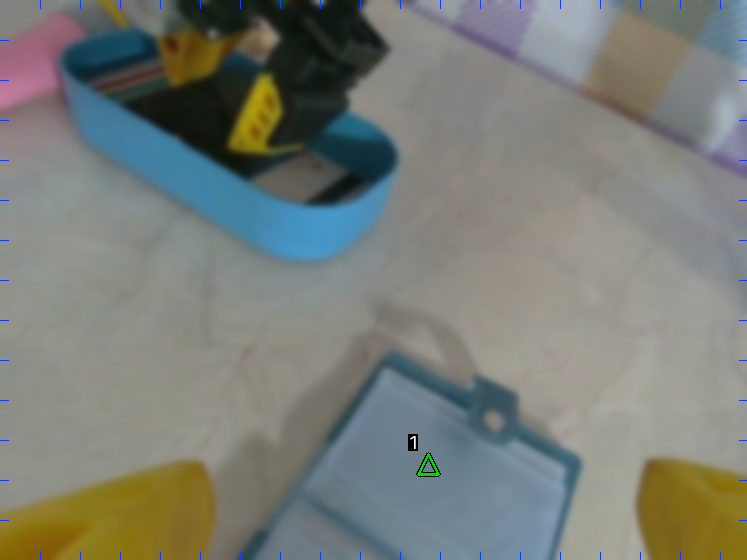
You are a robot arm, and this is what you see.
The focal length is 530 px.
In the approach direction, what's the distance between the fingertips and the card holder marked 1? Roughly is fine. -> 94 millimetres.
